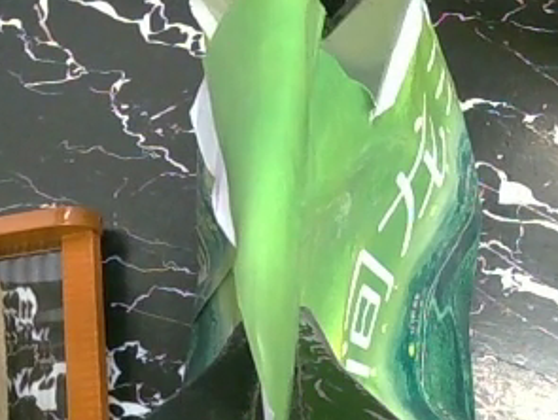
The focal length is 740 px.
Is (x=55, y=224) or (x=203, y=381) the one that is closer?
(x=203, y=381)

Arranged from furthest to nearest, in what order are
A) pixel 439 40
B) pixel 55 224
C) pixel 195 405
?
pixel 439 40, pixel 55 224, pixel 195 405

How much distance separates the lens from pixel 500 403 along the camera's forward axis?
368mm

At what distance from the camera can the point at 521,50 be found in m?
0.425

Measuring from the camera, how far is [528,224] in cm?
39.4

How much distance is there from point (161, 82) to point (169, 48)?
0.023 meters

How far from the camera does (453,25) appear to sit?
1.432 feet

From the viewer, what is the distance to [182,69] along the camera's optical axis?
1.496ft

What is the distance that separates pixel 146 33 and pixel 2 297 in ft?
0.603

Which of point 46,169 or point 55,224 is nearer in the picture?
point 55,224

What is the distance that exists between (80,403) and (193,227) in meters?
0.114

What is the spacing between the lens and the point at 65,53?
0.472 meters

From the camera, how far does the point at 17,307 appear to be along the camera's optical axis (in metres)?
0.423

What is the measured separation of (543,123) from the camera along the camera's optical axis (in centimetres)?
41.0

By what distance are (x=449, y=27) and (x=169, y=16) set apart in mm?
173

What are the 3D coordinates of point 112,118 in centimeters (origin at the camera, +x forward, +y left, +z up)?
(45.3, 10.1, 5.6)

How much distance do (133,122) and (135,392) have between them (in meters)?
0.161

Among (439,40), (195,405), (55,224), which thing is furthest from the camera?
(439,40)

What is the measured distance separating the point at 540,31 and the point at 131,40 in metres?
0.248

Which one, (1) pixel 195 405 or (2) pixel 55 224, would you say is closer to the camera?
(1) pixel 195 405

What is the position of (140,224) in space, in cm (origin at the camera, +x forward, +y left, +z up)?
(42.9, 8.0, -0.8)

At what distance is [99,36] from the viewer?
0.473 m

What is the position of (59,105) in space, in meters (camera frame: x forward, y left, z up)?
(0.462, 0.136, 0.065)
